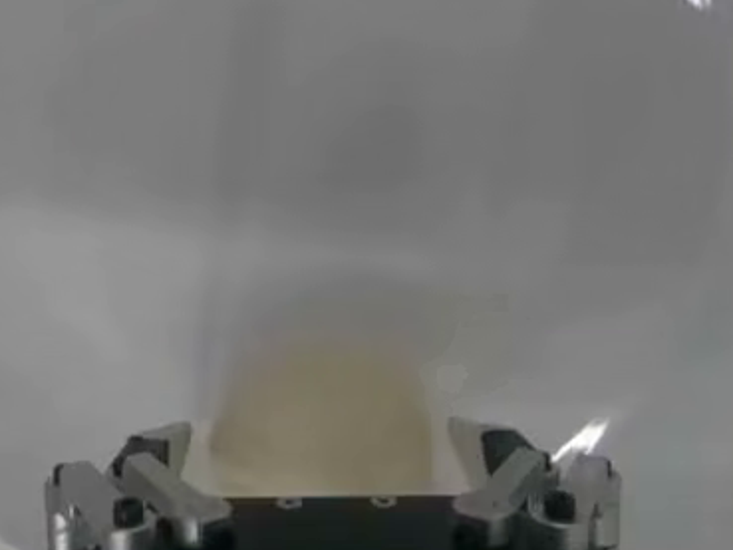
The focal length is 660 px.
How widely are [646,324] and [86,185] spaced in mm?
216

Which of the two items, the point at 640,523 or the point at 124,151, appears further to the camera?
the point at 640,523

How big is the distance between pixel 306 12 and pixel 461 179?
79mm

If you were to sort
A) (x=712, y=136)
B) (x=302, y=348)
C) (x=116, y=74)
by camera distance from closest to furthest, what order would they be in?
(x=116, y=74) < (x=302, y=348) < (x=712, y=136)

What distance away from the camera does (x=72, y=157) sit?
8.13 inches

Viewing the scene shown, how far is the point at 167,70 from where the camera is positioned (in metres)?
0.21

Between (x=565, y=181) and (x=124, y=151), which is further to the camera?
(x=565, y=181)

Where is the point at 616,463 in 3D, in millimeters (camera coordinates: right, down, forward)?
(101, 77, 278)

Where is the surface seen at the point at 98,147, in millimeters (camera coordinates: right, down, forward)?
(-89, -42, 208)

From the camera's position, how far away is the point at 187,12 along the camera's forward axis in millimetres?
209

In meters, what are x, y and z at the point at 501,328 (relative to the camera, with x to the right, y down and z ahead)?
(0.050, 0.020, 0.253)

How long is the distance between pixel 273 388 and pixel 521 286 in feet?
0.33

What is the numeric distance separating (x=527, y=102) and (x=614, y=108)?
0.03 metres

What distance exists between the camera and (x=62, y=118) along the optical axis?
0.669ft

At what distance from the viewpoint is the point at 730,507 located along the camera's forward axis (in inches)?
11.87

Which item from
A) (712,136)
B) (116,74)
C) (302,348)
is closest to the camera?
(116,74)

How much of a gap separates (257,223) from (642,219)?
14.5 centimetres

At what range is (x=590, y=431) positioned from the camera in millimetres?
268

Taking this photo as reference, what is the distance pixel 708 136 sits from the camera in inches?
10.32

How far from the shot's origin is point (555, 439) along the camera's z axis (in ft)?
0.87

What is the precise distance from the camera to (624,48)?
246 millimetres

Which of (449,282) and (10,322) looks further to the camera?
(449,282)

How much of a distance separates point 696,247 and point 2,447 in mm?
267
